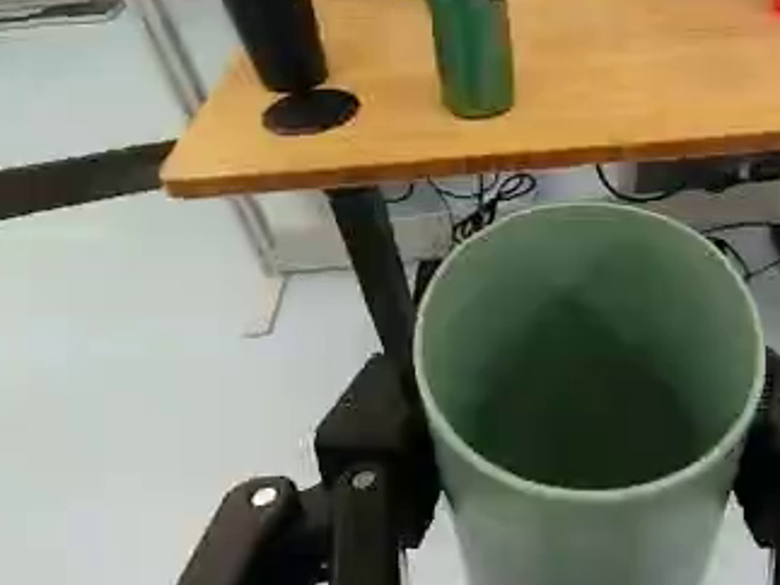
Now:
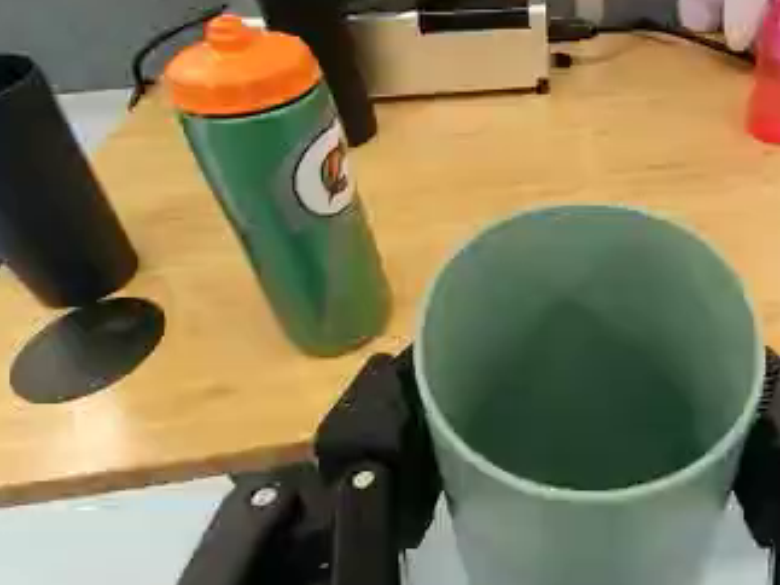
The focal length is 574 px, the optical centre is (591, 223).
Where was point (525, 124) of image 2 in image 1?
[593, 8]
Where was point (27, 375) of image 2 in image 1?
[274, 122]
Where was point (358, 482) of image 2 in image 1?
on the gripper
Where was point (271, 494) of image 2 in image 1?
on the gripper
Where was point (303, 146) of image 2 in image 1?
out of view
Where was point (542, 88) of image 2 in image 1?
out of view
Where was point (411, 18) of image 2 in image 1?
out of view
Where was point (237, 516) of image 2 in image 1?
on the gripper
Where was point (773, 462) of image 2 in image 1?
on the gripper
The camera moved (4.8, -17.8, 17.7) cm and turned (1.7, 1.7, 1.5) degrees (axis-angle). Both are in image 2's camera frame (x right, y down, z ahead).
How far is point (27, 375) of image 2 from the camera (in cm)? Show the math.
In image 1: (274, 122)
Lens distortion: too large to triangulate
Depth ≈ 38.3 cm
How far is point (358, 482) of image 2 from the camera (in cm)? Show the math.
In image 1: it moves with the camera, so can't triangulate
Depth ≈ 11.7 cm
